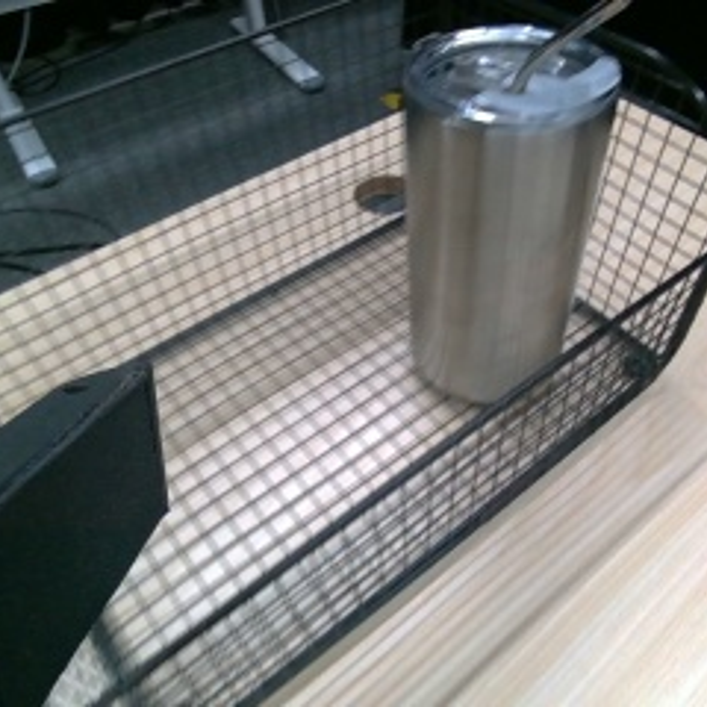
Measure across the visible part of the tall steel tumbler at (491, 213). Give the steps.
Actual size ≈ 7.8 cm
Endpoints: (407, 213), (590, 213)
Apparent size = 590 − 407 = 183 px
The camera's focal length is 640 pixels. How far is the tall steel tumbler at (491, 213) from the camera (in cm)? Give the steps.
Distance from the camera = focal length × actual size / apparent size = 640 × 7.8 / 183 = 27.3 cm
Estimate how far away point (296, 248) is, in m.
0.450
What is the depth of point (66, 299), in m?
0.419
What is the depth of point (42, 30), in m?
1.886
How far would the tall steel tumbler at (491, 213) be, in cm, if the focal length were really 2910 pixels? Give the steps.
Distance from the camera = focal length × actual size / apparent size = 2910 × 7.8 / 183 = 124.0 cm
